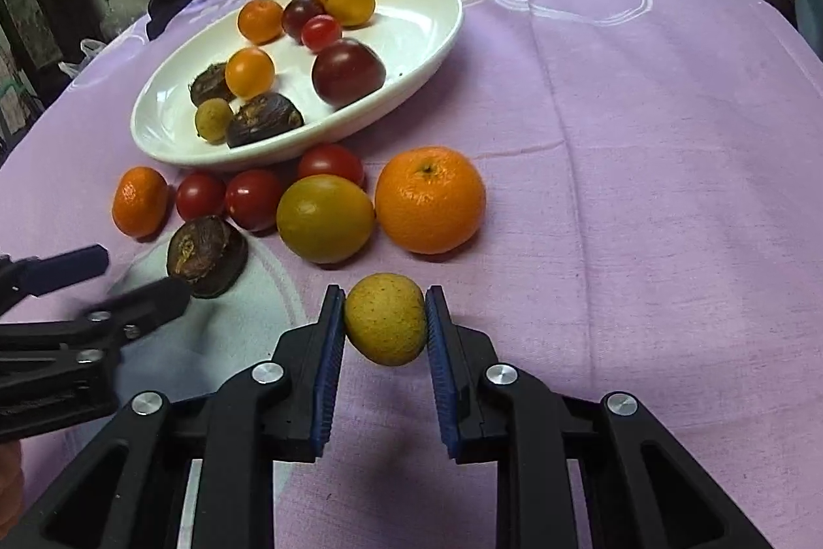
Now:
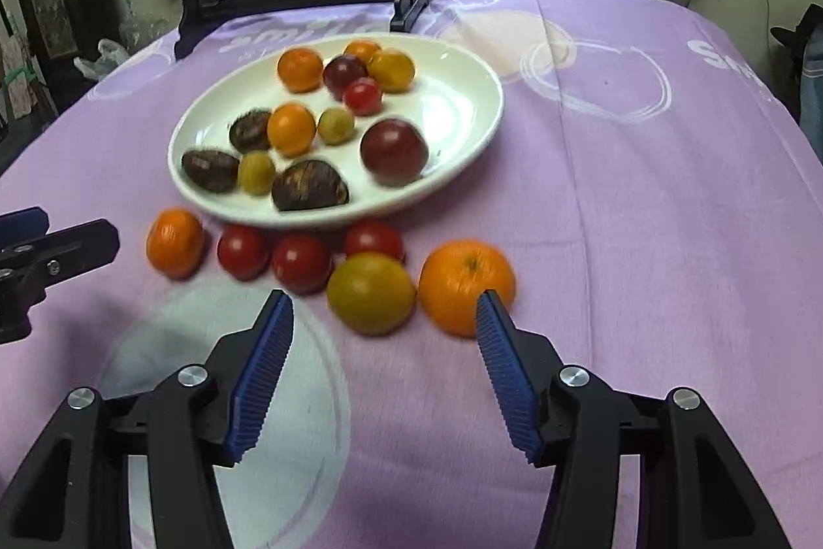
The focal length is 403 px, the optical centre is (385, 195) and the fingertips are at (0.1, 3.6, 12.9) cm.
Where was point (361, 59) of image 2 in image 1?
out of view
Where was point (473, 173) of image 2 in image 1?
[438, 88]
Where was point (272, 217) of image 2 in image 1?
[222, 154]
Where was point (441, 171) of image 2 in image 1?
[396, 84]
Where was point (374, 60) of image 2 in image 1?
out of view
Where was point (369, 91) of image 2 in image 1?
[326, 26]
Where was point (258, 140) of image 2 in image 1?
[219, 92]
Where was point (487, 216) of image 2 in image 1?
[455, 127]
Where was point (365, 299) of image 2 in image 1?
[313, 220]
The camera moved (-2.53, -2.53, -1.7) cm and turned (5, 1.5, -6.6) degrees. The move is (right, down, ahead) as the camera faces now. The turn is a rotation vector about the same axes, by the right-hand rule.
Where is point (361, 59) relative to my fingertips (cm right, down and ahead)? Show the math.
In image 1: out of view, so can't triangulate
Estimated depth ≈ 34.5 cm
Right of the camera ≈ -2.2 cm
Down from the camera ≈ -12.2 cm
From the fingertips = (right, down, depth) − fingertips = (-2.2, -12.2, 34.5) − (0.1, 3.6, 12.9) = (-2.3, -15.8, 21.6) cm
If I closed now, would that point be between the fingertips? no
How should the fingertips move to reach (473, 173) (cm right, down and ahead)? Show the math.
In image 1: (438, 88)
Lens distortion: small
Corrected for the turn = (438, 88) rotated by (-5, -1.5, 6.6) degrees = (436, 131)
Shift in y = 131 − 173 = -42 px
Pixels from centre = 131 − 195 = -64 px
Depth = (focal length × move down − pixels from centre × move ahead) / shift = (403 × (-2.53) − (-64) × (-1.7)) / (-42) = (-1019.59 − 108.8) / (-42) = -1128.39 / (-42) = 26.9 cm
Right of the camera = (x − centre x) × depth / focal length = (473 − 385) × 26.9 / 403 = 5.9 cm
Down from the camera = (y − centre y) × depth / focal length = (173 − 195) × 26.9 / 403 = -1.5 cm
From the fingertips = (right, down, depth) − fingertips = (5.9, -1.5, 26.9) − (0.1, 3.6, 12.9) = (5.8, -5.1, 14.0) cm
If I closed now, would that point be between the fingertips? no
